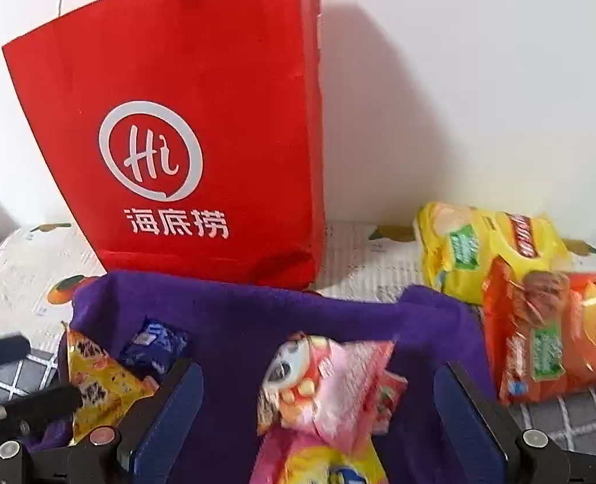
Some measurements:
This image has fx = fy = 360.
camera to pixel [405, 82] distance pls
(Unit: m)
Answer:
0.297 meters
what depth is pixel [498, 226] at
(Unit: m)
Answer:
0.296 meters
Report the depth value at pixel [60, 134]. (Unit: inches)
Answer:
8.6 inches
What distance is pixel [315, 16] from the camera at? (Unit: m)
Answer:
0.200 meters
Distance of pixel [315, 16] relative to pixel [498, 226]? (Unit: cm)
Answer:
24.1 centimeters
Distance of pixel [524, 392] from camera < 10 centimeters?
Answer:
no
